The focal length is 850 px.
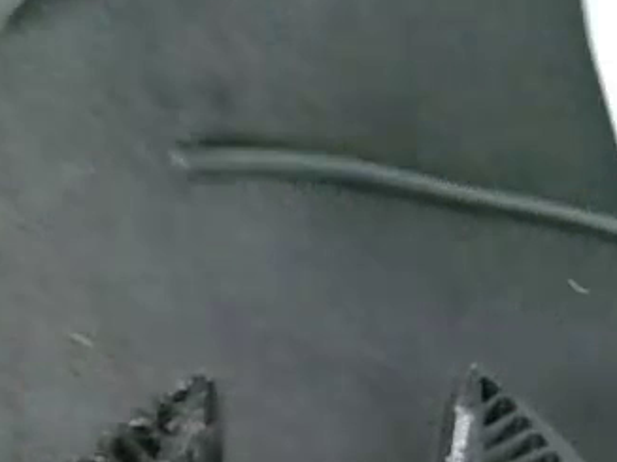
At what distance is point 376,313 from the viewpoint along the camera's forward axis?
16.4 cm

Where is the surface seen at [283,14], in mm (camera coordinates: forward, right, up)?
(155, -4, 38)

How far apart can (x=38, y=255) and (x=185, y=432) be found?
0.058 metres

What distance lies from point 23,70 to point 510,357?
0.105m

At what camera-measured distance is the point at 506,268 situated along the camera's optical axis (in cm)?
16.5

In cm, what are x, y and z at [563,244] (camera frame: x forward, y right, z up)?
(16.6, 4.9, -0.3)

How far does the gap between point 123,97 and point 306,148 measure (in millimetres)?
34

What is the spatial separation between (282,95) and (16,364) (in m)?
0.070

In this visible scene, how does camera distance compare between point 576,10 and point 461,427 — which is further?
point 576,10

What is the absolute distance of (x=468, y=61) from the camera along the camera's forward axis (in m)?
0.159

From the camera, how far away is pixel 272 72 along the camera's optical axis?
156 millimetres

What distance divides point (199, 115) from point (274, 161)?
0.016 m

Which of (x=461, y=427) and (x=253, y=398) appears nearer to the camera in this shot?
(x=461, y=427)

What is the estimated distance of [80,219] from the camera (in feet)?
0.511

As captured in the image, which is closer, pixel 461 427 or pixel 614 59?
pixel 461 427

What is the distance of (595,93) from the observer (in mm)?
163

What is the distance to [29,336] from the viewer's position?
6.21 inches

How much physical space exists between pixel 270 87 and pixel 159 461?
0.074m

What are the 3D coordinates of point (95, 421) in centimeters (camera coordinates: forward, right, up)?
(16.1, -4.1, -3.6)

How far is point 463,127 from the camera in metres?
0.161

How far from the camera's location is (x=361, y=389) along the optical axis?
0.165 metres
